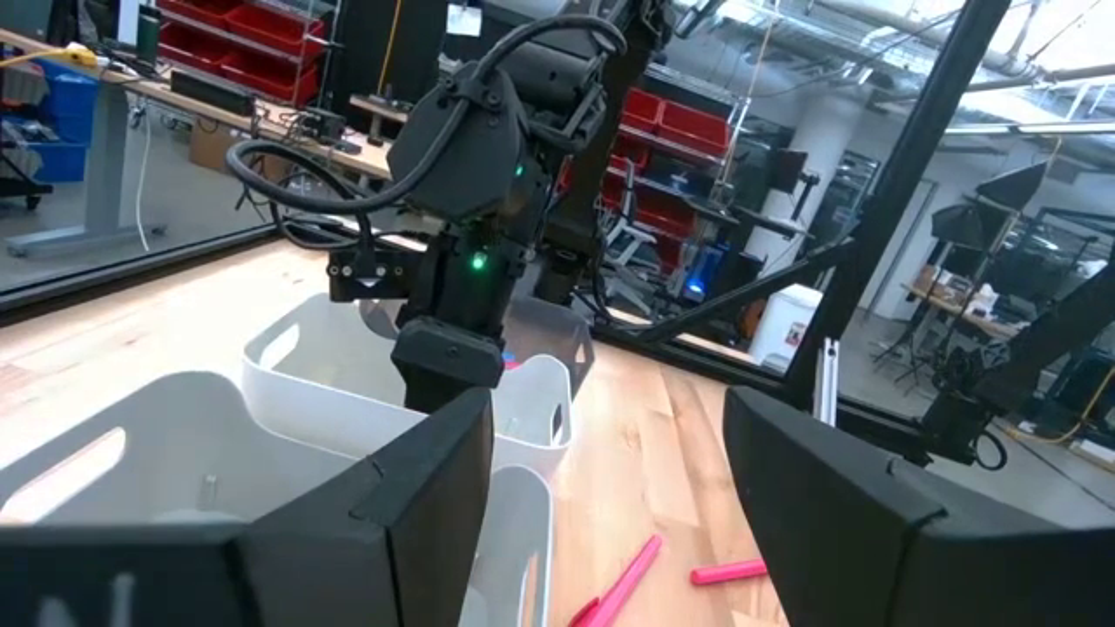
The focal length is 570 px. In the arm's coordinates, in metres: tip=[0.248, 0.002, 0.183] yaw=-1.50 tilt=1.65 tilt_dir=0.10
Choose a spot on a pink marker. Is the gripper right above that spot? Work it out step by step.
Pink marker: at (706, 575)
Going straight down, the gripper lands: below the picture
Offset right in the picture ≈ 0.156 m
Offset up in the picture ≈ 0.220 m
Picture right, in the arm's axes = (cos(yaw), sin(yaw)) = (cos(-1.50), sin(-1.50)) = (0.071, -0.997)
Picture up, in the arm's axes = (-sin(yaw), cos(yaw)) = (0.997, 0.071)
Move = offset right × picture right + offset up × picture up = 0.156 × (0.071, -0.997) + 0.220 × (0.997, 0.071) = (0.230, -0.140) m
Target = tip + move = (0.248, 0.002) + (0.230, -0.140) = (0.478, -0.138) m
Length of the move = √(0.230² + (-0.140)²) = 0.269 m
Lined up (within 0.02 m)? 0.269 ≥ 0.02, so no
